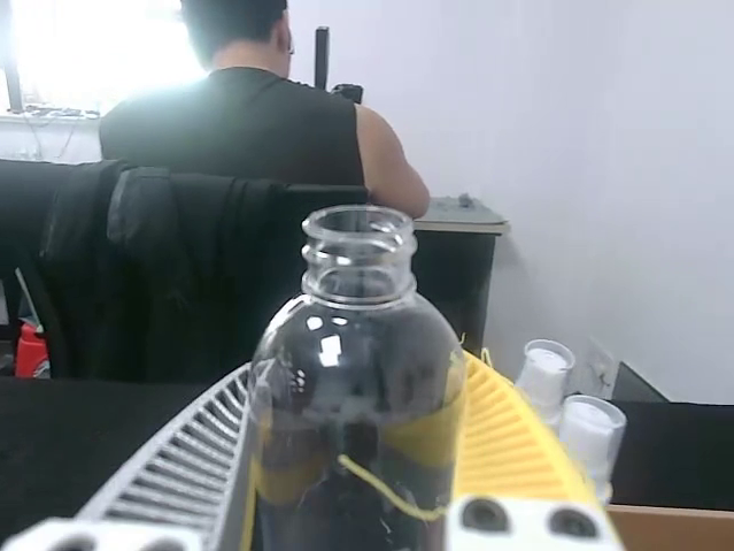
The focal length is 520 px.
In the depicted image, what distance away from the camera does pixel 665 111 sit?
49.30 inches

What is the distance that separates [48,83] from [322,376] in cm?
226.9

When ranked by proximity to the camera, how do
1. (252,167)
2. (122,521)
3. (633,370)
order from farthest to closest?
(633,370)
(252,167)
(122,521)

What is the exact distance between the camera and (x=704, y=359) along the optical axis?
3.677 feet

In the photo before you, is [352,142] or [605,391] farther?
[605,391]

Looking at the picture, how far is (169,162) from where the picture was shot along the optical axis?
75.7cm

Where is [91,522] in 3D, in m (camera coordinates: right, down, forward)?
(-0.039, 0.035, 0.073)

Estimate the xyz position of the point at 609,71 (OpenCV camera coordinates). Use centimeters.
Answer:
(68.6, -57.6, 149.6)

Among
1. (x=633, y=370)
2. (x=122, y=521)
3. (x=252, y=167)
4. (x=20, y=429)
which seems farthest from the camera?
(x=633, y=370)

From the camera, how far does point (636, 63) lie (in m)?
1.37

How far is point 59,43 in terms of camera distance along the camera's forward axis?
6.124ft

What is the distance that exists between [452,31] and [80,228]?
1.48 m

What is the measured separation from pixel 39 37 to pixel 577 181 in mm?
1942

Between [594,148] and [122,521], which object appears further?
[594,148]

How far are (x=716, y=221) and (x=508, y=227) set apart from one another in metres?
0.58

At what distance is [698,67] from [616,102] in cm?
32.4

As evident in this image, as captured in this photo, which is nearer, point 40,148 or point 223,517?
point 223,517

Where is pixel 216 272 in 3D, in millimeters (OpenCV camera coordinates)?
(-182, -4, 627)

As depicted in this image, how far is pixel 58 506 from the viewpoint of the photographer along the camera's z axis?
299mm

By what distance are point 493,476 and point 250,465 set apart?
4.6 centimetres

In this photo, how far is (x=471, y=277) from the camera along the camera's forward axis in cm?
170.2

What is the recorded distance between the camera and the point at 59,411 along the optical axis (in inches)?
15.49

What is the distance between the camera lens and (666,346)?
1251mm
